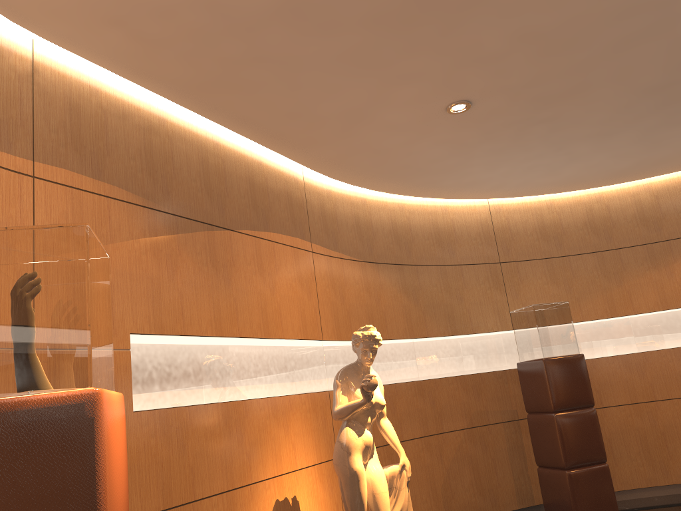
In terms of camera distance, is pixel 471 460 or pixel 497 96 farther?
pixel 471 460

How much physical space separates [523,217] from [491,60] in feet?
10.8

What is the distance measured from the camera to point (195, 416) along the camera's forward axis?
3403 millimetres

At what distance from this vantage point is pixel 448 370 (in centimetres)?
591

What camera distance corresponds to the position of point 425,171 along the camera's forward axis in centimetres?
547

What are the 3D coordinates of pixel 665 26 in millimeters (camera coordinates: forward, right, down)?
(3582, 1973, -1392)

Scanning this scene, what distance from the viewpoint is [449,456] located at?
18.5 feet

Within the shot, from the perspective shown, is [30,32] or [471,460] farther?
[471,460]

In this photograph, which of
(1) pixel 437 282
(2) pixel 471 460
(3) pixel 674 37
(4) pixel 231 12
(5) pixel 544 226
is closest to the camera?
(4) pixel 231 12

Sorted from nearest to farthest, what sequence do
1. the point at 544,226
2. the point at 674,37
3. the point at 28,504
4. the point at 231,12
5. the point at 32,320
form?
1. the point at 28,504
2. the point at 32,320
3. the point at 231,12
4. the point at 674,37
5. the point at 544,226

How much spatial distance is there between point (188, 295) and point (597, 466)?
396cm

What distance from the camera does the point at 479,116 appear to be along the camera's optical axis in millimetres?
4486

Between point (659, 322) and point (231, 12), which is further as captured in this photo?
point (659, 322)

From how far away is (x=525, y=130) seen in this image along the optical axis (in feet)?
15.9

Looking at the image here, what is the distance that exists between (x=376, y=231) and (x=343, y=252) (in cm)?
59

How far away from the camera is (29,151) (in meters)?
2.86

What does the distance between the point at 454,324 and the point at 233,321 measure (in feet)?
9.57

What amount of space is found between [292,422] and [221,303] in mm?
1041

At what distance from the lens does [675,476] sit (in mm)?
6025

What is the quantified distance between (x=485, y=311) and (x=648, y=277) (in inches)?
73.8

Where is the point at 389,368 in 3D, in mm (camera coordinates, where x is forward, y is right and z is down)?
(5457, 452, 1043)

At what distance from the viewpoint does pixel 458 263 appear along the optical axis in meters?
6.33

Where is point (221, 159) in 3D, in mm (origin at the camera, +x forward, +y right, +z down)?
(4167, -843, -679)
